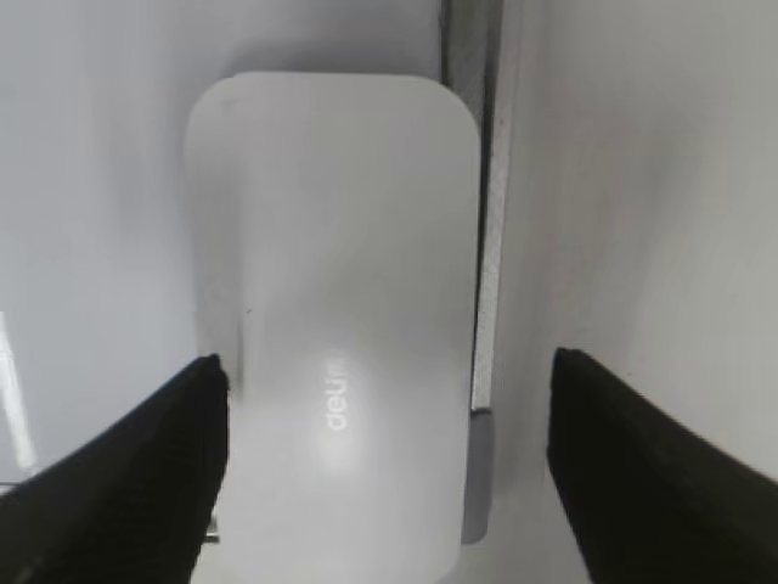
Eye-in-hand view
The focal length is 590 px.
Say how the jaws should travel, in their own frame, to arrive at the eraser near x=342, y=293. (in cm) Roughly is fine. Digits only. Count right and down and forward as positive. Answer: (-1, -1, 2)
